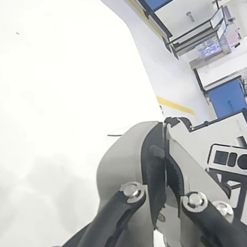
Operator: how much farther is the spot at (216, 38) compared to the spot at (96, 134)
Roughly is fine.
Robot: Estimated 317 centimeters.
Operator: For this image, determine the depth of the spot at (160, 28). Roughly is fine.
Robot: The spot at (160, 28) sits about 370 centimeters away.
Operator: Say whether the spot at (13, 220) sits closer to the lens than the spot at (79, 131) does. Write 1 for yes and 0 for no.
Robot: 1
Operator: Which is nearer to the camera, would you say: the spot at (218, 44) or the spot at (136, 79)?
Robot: The spot at (136, 79) is nearer.
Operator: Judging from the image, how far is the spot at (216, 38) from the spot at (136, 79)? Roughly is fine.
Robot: They're about 345 centimeters apart.
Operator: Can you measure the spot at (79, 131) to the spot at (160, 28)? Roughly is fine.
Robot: roughly 370 centimeters
